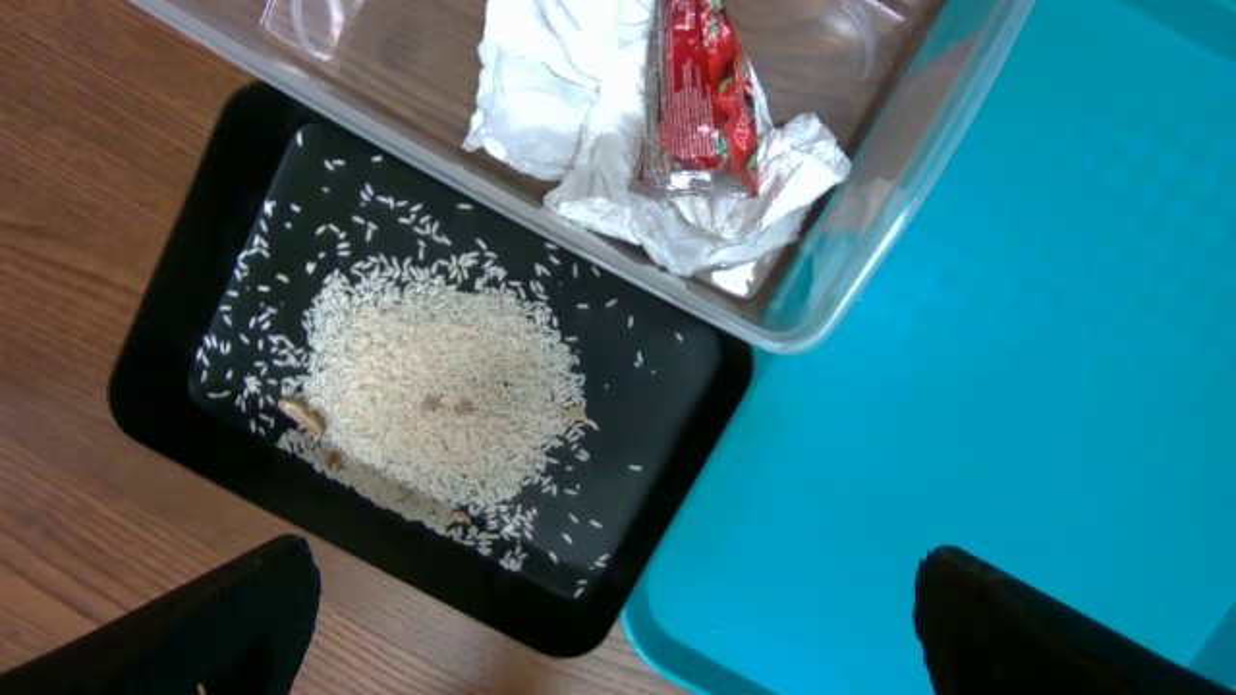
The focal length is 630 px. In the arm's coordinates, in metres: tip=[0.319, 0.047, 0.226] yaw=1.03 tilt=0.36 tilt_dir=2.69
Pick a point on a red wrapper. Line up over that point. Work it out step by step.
Red wrapper: pixel (702, 141)
Going straight down, the gripper lands at: (632, 373)
Offset right in the picture ≈ 0.028 m
Offset up in the picture ≈ 0.105 m
Picture right, in the arm's axes = (cos(yaw), sin(yaw)) = (cos(1.03), sin(1.03)) = (0.515, 0.857)
Picture up, in the arm's axes = (-sin(yaw), cos(yaw)) = (-0.857, 0.515)
Move = offset right × picture right + offset up × picture up = 0.028 × (0.515, 0.857) + 0.105 × (-0.857, 0.515) = (-0.076, 0.078) m
New position = tip + move = (0.319, 0.047) + (-0.076, 0.078) = (0.243, 0.125) m
Distance to move = √((-0.076)² + 0.078²) = 0.109 m
Lined up to begin with (within 0.02 m)? 0.109 ≥ 0.02, so no
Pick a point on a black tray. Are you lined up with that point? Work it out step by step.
Black tray: pixel (526, 605)
Going straight down, the gripper lands at: (632, 373)
Offset right in the picture ≈ -0.054 m
Offset up in the picture ≈ -0.123 m
Picture right, in the arm's axes = (cos(yaw), sin(yaw)) = (cos(1.03), sin(1.03)) = (0.515, 0.857)
Picture up, in the arm's axes = (-sin(yaw), cos(yaw)) = (-0.857, 0.515)
Move = offset right × picture right + offset up × picture up = -0.054 × (0.515, 0.857) + (-0.123) × (-0.857, 0.515) = (0.078, -0.110) m
New position = tip + move = (0.319, 0.047) + (0.078, -0.110) = (0.397, -0.063) m
Distance to move = √(0.078² + (-0.110)²) = 0.135 m
Lined up (within 0.02 m)? 0.135 ≥ 0.02, so no
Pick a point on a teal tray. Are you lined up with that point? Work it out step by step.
Teal tray: pixel (1001, 421)
Going straight down, the gripper lands at: (632, 373)
Offset right in the picture ≈ 0.189 m
Offset up in the picture ≈ -0.022 m
Picture right, in the arm's axes = (cos(yaw), sin(yaw)) = (cos(1.03), sin(1.03)) = (0.515, 0.857)
Picture up, in the arm's axes = (-sin(yaw), cos(yaw)) = (-0.857, 0.515)
Move = offset right × picture right + offset up × picture up = 0.189 × (0.515, 0.857) + (-0.022) × (-0.857, 0.515) = (0.116, 0.151) m
New position = tip + move = (0.319, 0.047) + (0.116, 0.151) = (0.435, 0.198) m
Distance to move = √(0.116² + 0.151²) = 0.190 m
Lined up (within 0.02 m)? 0.190 ≥ 0.02, so no
